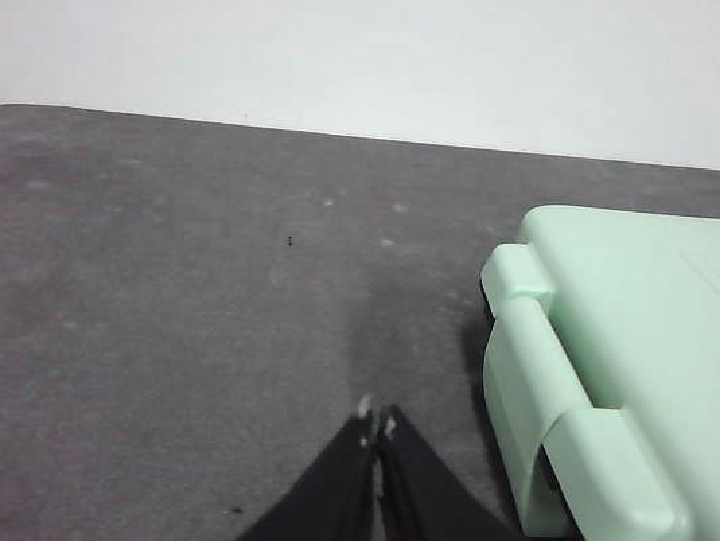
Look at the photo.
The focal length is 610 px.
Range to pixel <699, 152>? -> around 0.730 m
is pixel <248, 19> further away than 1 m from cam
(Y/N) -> N
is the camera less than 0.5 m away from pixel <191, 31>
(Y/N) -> N
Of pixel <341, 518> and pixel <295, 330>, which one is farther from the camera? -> pixel <295, 330>
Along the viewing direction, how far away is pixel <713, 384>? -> around 0.213 m
